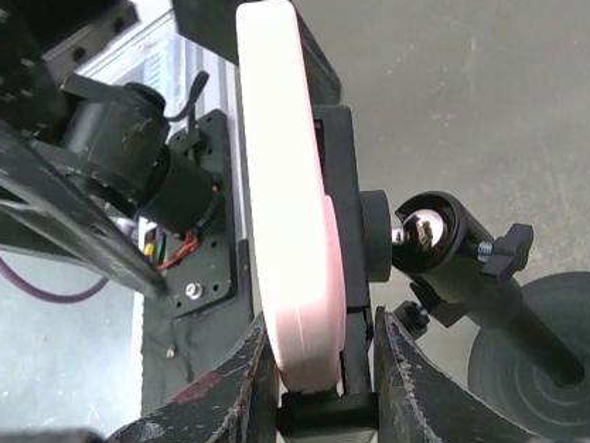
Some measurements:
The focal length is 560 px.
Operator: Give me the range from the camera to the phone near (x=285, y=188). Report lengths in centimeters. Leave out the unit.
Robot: 9.0
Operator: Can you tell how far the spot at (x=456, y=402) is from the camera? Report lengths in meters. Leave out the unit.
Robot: 0.084
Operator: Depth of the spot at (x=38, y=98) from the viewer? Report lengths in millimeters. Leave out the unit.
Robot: 192
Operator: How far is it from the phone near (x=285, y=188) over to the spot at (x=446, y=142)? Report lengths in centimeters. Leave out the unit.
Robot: 31.5
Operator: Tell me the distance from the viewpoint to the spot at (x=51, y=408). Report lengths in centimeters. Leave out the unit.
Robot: 51.8
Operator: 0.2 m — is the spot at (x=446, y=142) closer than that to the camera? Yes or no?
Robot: No
